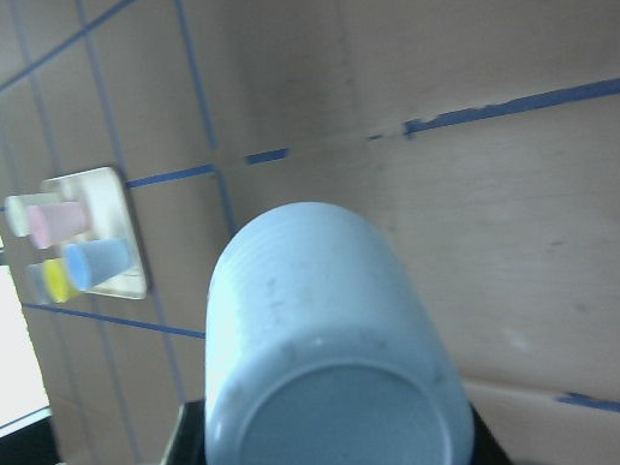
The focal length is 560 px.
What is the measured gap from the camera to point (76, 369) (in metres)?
1.22

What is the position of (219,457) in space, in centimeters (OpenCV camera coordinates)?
(-1.9, 4.7, 11.6)

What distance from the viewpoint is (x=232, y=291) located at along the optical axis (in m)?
0.14

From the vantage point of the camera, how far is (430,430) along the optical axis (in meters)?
0.11

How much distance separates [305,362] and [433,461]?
0.114ft

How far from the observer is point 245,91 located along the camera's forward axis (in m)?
0.62

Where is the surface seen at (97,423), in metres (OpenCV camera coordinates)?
(-0.468, 0.422, 1.217)

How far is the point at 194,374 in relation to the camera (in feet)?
2.83

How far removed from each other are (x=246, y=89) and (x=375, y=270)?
1.695ft

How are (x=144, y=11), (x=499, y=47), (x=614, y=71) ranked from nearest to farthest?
(x=614, y=71) → (x=499, y=47) → (x=144, y=11)

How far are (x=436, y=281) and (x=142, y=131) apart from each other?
48.6 centimetres

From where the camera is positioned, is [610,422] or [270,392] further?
[610,422]

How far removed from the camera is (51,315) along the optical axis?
4.069ft

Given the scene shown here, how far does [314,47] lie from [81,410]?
108.2cm

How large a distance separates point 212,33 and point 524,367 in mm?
478

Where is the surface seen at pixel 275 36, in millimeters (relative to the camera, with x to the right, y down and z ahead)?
(-35, -202, 567)

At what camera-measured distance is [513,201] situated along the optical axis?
0.44 metres

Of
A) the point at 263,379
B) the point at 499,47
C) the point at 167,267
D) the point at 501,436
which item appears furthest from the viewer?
the point at 167,267

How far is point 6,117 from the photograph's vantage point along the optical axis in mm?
1121

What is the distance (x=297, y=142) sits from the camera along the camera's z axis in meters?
0.59

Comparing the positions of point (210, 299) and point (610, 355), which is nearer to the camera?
point (210, 299)

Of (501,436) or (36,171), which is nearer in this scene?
(501,436)
